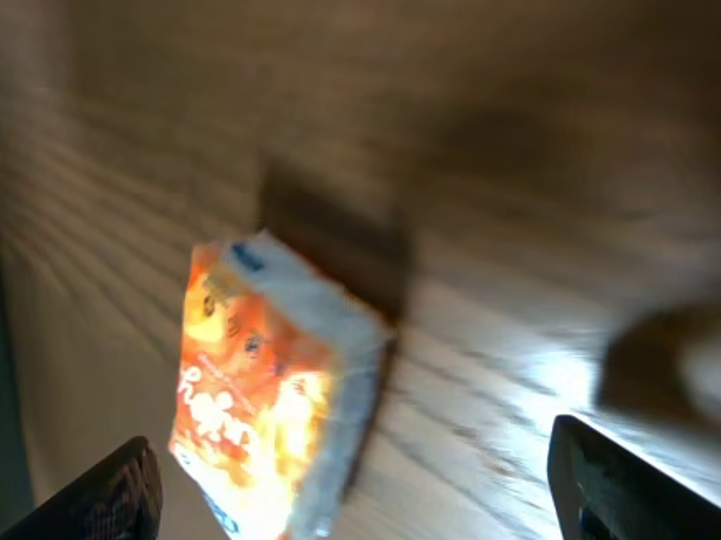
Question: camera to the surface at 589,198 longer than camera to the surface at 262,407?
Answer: nope

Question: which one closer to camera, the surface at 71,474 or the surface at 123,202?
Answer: Comparing the surface at 71,474 and the surface at 123,202, the smaller distance from the camera belongs to the surface at 123,202.

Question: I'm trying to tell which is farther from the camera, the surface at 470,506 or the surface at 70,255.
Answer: Comparing how far the surface at 470,506 and the surface at 70,255 are from the camera, the farther is the surface at 70,255.

